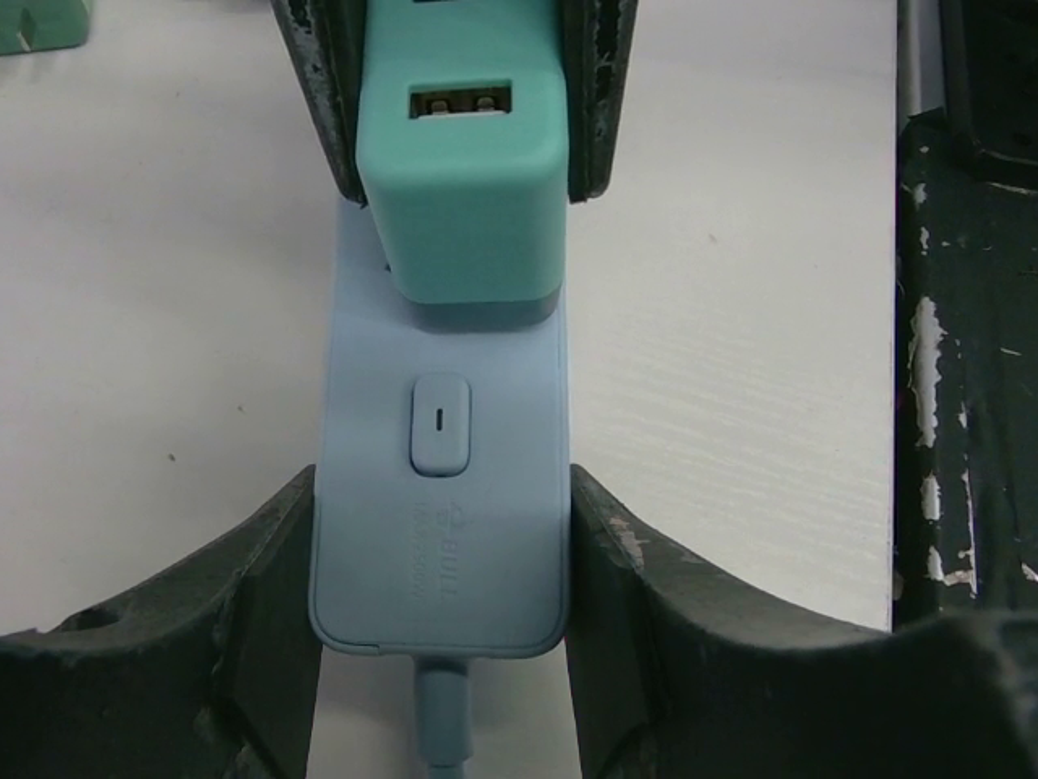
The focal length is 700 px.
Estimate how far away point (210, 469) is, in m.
0.17
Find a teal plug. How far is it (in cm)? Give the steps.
Pixel: (461, 98)
Edges: (359, 159), (566, 159)
Size in the image = 566 - 359 = 207 px
Physical size: about 2.4 cm
Depth = focal length * physical size / size in the image = 700 * 2.4 / 207 = 8.1 cm
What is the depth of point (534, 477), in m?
0.12
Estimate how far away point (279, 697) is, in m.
0.09
